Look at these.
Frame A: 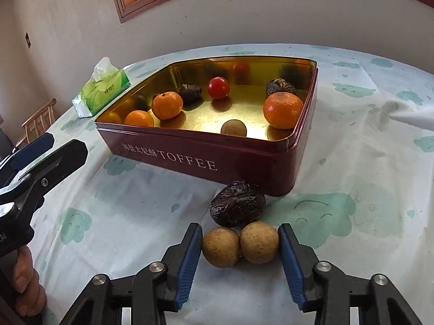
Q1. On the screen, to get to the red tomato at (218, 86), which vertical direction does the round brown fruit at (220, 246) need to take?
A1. up

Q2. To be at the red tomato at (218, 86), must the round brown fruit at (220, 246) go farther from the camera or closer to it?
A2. farther

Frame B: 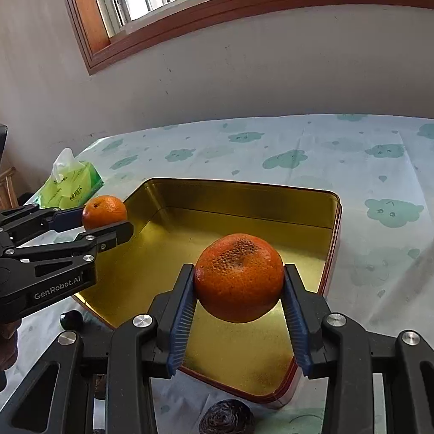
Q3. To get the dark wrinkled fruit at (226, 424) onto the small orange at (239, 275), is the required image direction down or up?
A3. up

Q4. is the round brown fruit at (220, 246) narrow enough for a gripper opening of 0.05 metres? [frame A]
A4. Yes.

